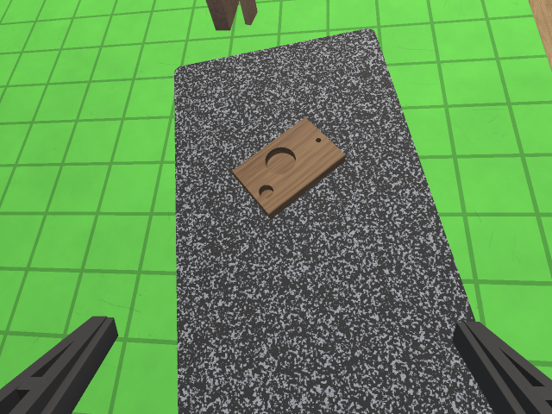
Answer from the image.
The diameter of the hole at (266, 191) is 13 mm.
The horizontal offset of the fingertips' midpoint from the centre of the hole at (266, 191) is 127 mm.
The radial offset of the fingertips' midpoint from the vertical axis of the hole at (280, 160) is 155 mm.
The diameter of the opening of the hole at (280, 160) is 29 mm.
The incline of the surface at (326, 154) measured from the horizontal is 0 deg.
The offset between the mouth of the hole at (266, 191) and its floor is 10 mm.
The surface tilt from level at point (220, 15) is 90 deg.
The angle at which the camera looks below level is 66 deg.
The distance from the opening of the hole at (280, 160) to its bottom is 10 mm.
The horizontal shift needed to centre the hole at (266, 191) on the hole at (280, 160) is 33 mm.
